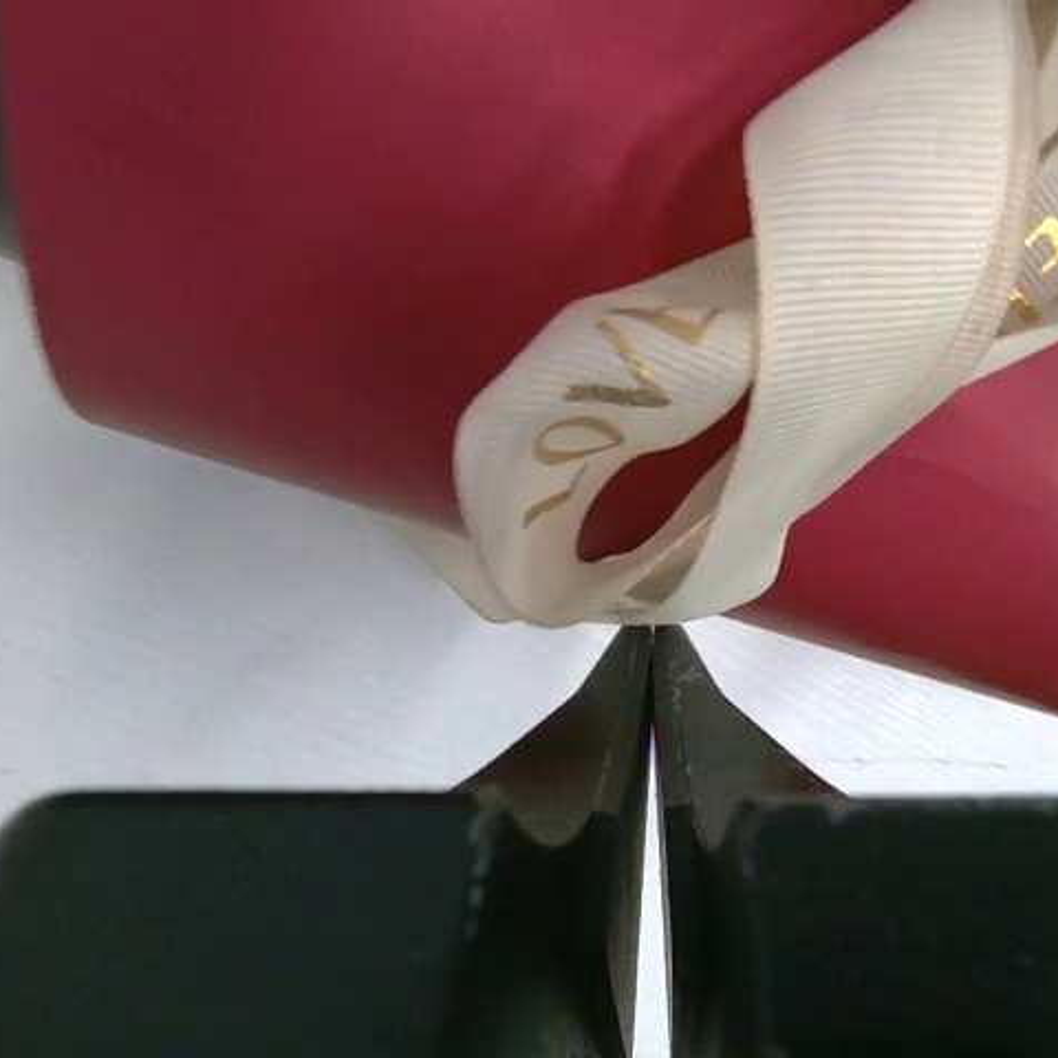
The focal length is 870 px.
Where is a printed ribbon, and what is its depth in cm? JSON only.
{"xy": [1003, 170], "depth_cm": 7.5}
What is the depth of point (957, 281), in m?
0.076
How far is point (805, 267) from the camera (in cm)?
7.4
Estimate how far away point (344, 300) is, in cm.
8.3
